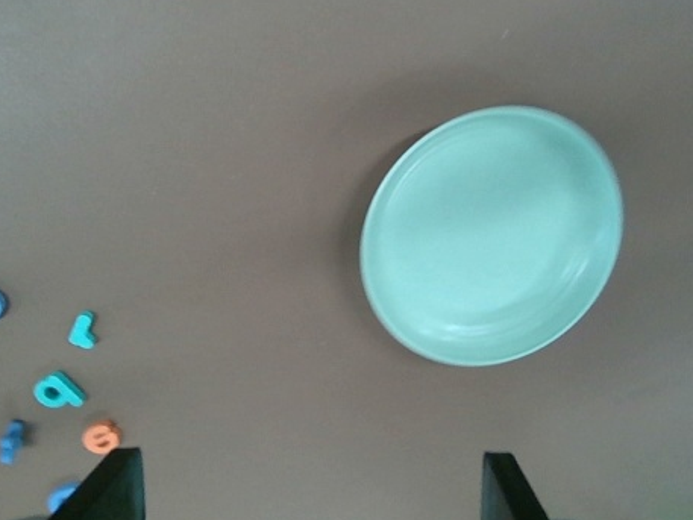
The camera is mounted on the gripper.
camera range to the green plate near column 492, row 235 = 447mm
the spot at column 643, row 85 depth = 423mm
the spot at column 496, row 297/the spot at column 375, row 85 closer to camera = the spot at column 375, row 85
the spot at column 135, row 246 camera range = 420mm
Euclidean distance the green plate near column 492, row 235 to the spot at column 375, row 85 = 144mm
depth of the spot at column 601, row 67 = 415mm
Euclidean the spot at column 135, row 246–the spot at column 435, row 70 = 245mm
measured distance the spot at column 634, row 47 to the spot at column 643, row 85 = 29mm
